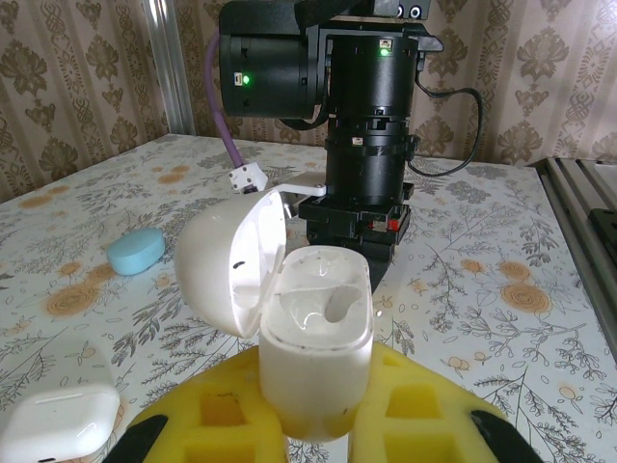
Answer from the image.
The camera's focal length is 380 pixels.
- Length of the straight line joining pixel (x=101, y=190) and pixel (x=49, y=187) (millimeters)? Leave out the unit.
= 86
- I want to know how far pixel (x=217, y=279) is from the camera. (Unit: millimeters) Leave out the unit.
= 59
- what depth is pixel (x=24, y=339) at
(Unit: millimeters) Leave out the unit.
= 294
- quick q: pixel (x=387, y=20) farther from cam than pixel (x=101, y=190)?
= No
